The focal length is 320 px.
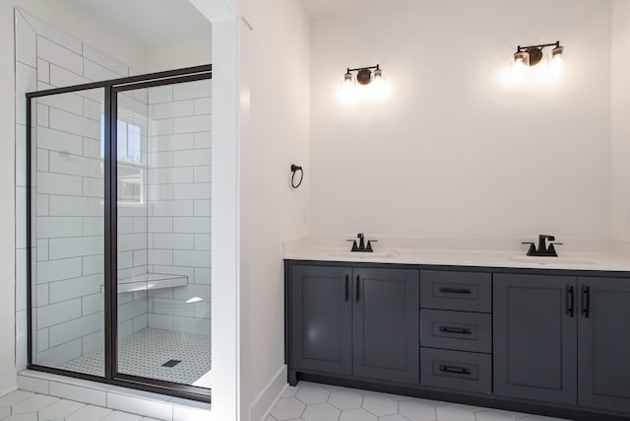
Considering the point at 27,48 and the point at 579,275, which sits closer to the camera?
the point at 579,275

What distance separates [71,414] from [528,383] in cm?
247

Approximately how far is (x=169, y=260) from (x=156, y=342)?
643mm

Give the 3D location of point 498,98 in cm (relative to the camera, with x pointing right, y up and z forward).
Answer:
(131, 80, 228)

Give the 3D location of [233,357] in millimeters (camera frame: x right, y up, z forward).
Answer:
(-388, -700, 1526)

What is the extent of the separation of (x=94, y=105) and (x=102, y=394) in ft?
6.25

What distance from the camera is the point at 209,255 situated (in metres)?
2.60

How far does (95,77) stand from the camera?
2.49 meters

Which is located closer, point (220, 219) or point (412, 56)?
point (220, 219)

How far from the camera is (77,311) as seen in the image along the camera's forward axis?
7.57ft

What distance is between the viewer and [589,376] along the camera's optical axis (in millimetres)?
1649

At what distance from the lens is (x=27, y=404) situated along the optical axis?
180cm

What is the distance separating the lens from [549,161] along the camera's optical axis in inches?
86.0

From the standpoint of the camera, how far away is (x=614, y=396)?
1.62 metres

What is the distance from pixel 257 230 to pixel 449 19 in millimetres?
2115

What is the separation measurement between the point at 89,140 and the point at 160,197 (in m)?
0.65

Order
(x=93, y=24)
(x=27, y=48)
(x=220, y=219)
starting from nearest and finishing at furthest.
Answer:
1. (x=220, y=219)
2. (x=27, y=48)
3. (x=93, y=24)

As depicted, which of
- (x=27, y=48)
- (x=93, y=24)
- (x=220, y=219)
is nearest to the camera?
(x=220, y=219)

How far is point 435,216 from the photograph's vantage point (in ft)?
7.85

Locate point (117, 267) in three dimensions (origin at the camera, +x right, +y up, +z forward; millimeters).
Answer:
(-1234, -357, 1999)

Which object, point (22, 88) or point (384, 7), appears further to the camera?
point (384, 7)

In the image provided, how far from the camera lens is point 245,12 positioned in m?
1.57

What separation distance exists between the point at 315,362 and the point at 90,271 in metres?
1.74
